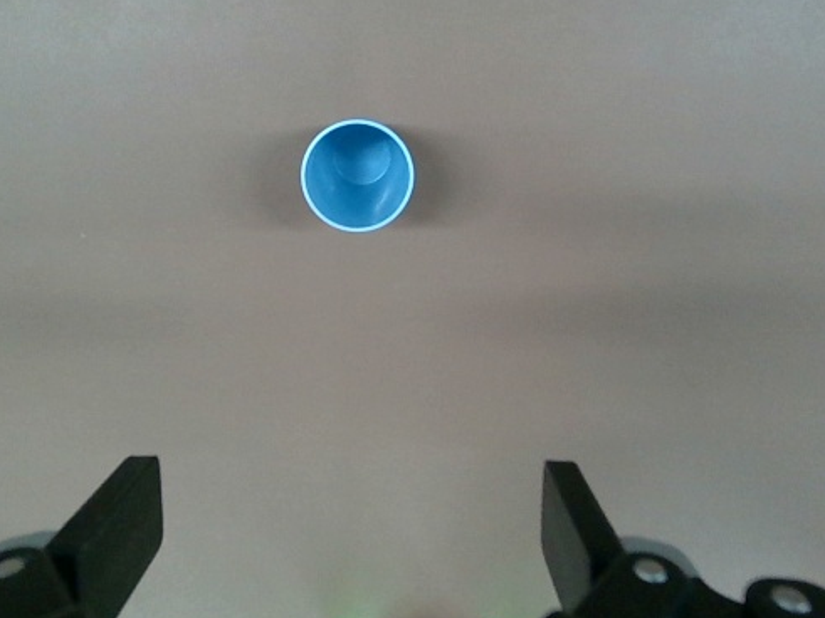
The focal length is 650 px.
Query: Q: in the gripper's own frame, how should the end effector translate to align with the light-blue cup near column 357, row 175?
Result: 2.3 centimetres to the left and 6.7 centimetres up
